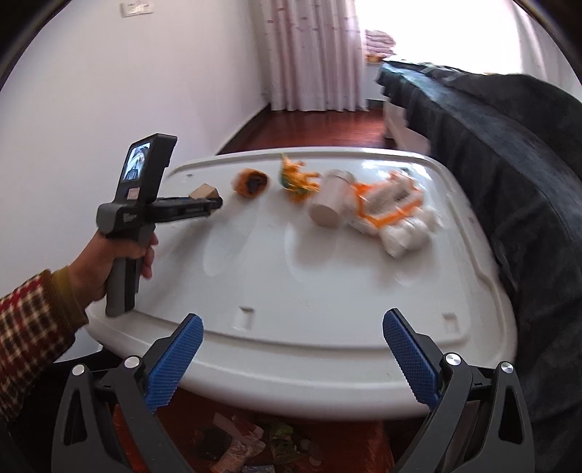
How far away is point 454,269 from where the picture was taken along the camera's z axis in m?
0.23

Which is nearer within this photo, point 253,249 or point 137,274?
point 137,274

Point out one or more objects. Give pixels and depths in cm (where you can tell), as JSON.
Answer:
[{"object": "bed", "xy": [509, 152]}, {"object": "block", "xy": [204, 191], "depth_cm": 30.8}]

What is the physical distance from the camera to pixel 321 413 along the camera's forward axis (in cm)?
16.1

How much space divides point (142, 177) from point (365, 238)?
0.887 ft

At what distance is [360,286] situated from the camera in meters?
0.24

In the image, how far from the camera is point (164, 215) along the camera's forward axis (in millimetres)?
201

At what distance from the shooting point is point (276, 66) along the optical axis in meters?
1.35

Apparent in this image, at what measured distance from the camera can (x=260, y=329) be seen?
0.22m

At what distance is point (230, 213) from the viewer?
1.121ft

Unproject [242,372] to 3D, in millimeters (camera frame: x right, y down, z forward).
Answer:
(-48, 116, 189)

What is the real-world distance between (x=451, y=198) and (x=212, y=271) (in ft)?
1.26

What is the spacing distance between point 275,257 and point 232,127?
128.2 cm

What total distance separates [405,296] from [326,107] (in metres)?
1.88

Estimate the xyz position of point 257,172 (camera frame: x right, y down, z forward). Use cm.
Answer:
(-5.7, -12.8, 34.0)

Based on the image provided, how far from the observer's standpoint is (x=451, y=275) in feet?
0.73

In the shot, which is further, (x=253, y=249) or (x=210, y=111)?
(x=210, y=111)

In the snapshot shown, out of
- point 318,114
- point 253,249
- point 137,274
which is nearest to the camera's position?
point 137,274
